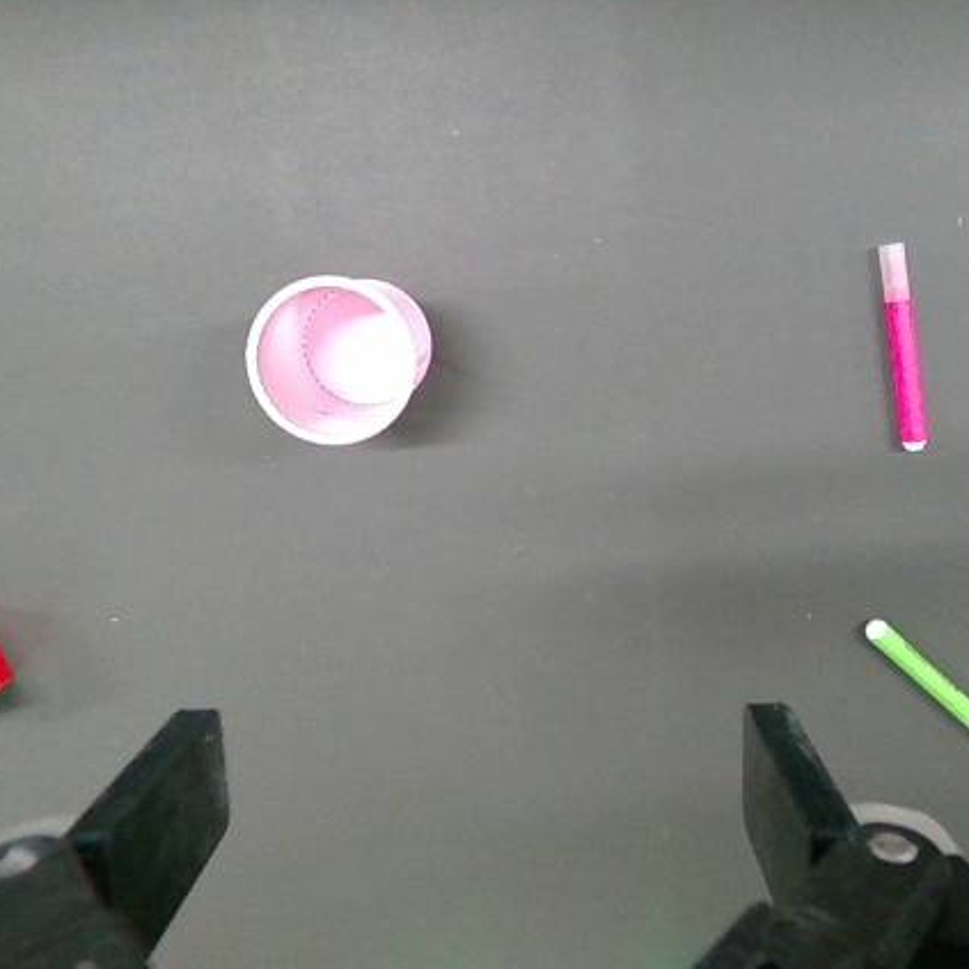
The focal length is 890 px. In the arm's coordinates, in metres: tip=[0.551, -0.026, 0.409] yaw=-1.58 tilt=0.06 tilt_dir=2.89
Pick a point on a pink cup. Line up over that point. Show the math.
Pink cup: pixel (333, 360)
Spot straight below the gripper: (537, 428)
Gap right in the image: about -0.127 m
Gap up in the image: about 0.048 m
Image right, in the arm's axes = (cos(yaw), sin(yaw)) = (cos(-1.58), sin(-1.58)) = (-0.009, -1.000)
Image up, in the arm's axes = (-sin(yaw), cos(yaw)) = (1.000, -0.009)
Move = gap right * image right + gap up * image up = -0.127 * (-0.009, -1.000) + 0.048 * (1.000, -0.009) = (0.049, 0.127) m
Target = tip + move = (0.551, -0.026) + (0.049, 0.127) = (0.600, 0.101) m
Length of the move = sqrt(0.049^2 + 0.127^2) = 0.136 m
Already lined up (within 0.02 m)? 0.136 >= 0.02, so no
